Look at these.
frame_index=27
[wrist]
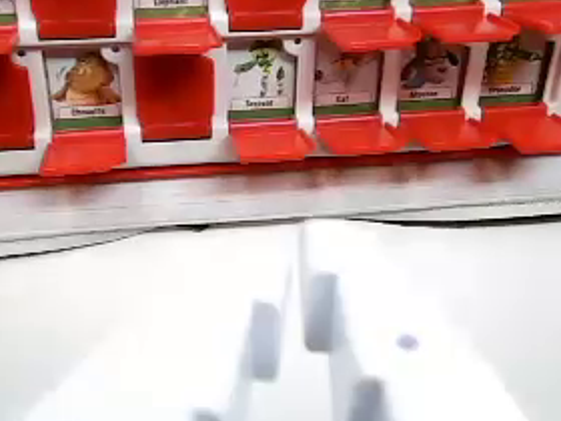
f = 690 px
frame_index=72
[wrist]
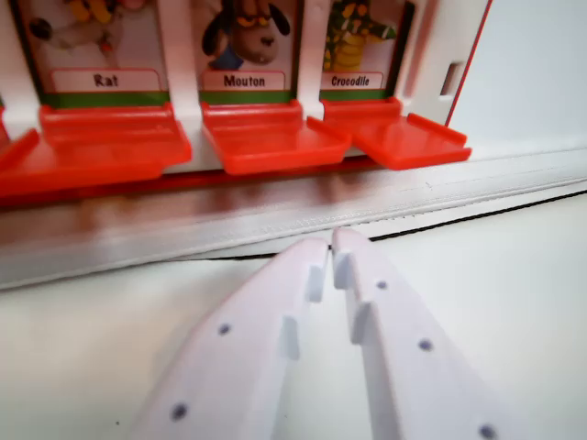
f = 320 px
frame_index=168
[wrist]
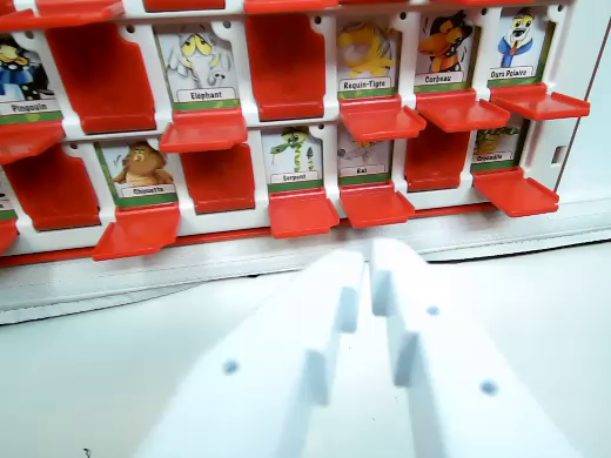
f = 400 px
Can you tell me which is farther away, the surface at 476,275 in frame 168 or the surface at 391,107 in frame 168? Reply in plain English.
Ranking the surface at 476,275 in frame 168 and the surface at 391,107 in frame 168 by depth, the farther comes out as the surface at 476,275 in frame 168.
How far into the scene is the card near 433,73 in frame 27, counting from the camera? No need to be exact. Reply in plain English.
The estimated depth of the card near 433,73 in frame 27 from the camera is 10 inches.
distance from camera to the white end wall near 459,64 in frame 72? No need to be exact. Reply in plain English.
As far as I can tell, the white end wall near 459,64 in frame 72 is 4 inches from the camera.
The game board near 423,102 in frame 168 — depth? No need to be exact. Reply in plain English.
The estimated depth of the game board near 423,102 in frame 168 from the camera is 6 inches.
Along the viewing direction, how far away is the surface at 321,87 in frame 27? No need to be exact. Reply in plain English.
Seen from the camera, the surface at 321,87 in frame 27 lies at a depth of 10 inches.
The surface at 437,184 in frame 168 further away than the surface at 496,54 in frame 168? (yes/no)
yes
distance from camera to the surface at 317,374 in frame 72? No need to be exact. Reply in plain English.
The distance from the camera to the surface at 317,374 in frame 72 is 4 inches.
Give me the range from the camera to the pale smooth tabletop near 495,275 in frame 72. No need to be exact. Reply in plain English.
The camera is separated from the pale smooth tabletop near 495,275 in frame 72 by 5 inches.
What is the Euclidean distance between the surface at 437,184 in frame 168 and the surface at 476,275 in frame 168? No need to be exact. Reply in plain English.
The actual distance between the surface at 437,184 in frame 168 and the surface at 476,275 in frame 168 is close to 2 inches.
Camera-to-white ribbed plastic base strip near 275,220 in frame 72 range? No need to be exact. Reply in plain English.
The distance from the camera to the white ribbed plastic base strip near 275,220 in frame 72 comes out to 4 inches.
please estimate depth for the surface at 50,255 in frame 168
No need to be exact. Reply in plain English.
The range from the camera to the surface at 50,255 in frame 168 is 7 inches.
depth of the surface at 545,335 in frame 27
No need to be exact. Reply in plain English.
Relative to the camera, the surface at 545,335 in frame 27 sits at a depth of 11 inches.
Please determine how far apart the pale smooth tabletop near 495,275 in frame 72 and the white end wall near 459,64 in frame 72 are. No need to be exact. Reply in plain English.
The distance from the pale smooth tabletop near 495,275 in frame 72 to the white end wall near 459,64 in frame 72 is 3 inches.
